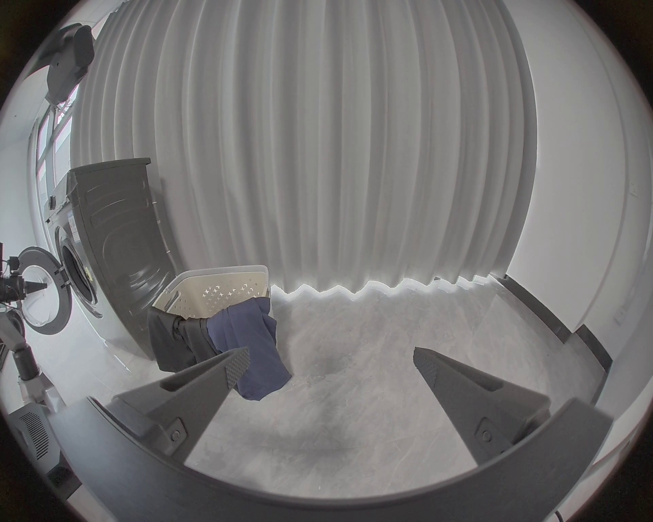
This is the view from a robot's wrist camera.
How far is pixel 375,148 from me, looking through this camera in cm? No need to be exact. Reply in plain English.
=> From where the picture was taken, pixel 375,148 is about 67 centimetres away.
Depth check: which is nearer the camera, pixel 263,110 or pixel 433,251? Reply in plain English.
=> Of the two, pixel 263,110 and pixel 433,251, the one nearest the camera is pixel 263,110.
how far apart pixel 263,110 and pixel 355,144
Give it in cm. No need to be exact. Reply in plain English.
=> The real-world distance between pixel 263,110 and pixel 355,144 is approximately 44 centimetres.
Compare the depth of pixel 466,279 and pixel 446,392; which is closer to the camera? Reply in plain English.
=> Checking pixel 466,279 against pixel 446,392, the one with less depth is pixel 446,392.
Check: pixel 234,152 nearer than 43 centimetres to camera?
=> no
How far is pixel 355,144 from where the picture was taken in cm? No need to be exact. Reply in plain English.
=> The image puts pixel 355,144 at a depth of 68 centimetres.
